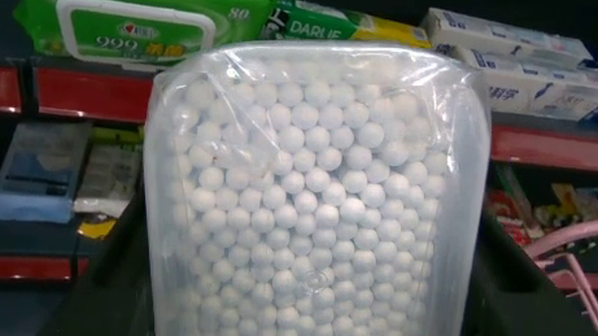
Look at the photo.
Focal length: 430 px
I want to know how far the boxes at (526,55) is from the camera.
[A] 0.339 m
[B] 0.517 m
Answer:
B
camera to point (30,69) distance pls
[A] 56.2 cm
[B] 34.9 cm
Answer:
B
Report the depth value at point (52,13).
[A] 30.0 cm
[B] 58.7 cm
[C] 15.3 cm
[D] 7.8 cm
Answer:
A
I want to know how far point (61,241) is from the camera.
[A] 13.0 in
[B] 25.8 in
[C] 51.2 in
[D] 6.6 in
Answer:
B
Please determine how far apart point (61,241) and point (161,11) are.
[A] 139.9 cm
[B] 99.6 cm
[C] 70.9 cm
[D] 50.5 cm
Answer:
D
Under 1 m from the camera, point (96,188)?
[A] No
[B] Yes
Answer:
B
